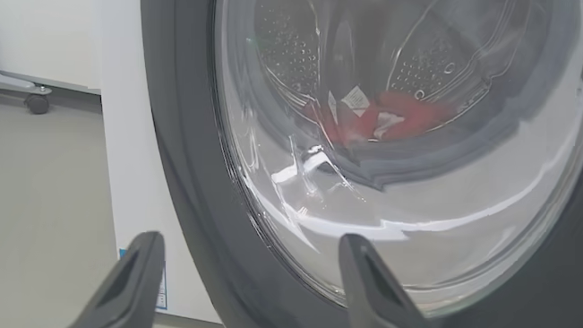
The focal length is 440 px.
pixel (61, 25) distance from viewpoint: 0.974 m
pixel (1, 290) depth value: 0.600 m
camera range to pixel (36, 107): 1.042 m
